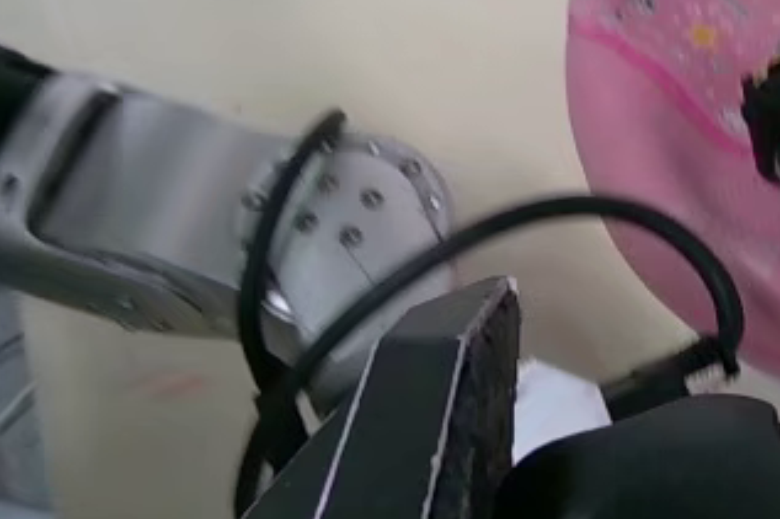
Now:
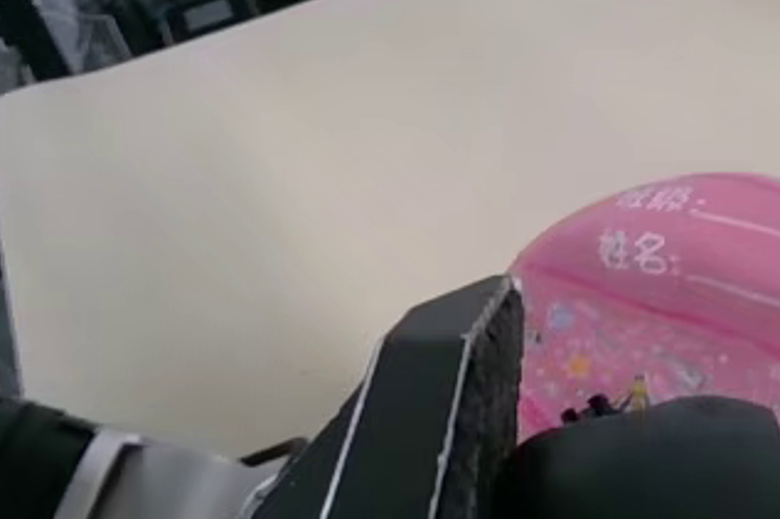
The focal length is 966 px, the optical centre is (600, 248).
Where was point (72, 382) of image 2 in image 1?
hidden
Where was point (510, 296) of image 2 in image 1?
on the gripper
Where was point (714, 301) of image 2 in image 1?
out of view
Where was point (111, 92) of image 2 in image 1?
out of view
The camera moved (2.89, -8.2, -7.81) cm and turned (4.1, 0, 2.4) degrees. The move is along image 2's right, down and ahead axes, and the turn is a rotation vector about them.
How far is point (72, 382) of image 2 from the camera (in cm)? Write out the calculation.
In image 1: hidden, so can't triangulate
Depth ≈ 50.3 cm
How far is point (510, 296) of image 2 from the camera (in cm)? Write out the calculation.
In image 1: it moves with the camera, so can't triangulate
Depth ≈ 8.9 cm
